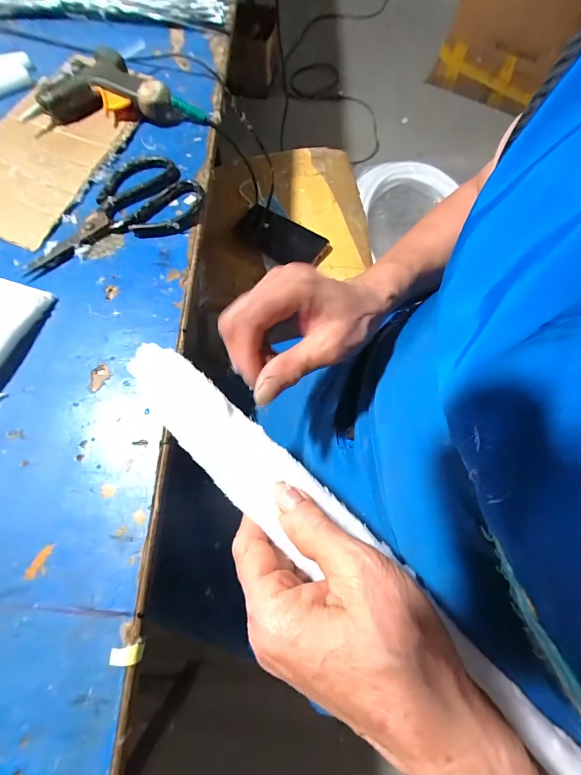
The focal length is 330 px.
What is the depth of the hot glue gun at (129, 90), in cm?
39.0
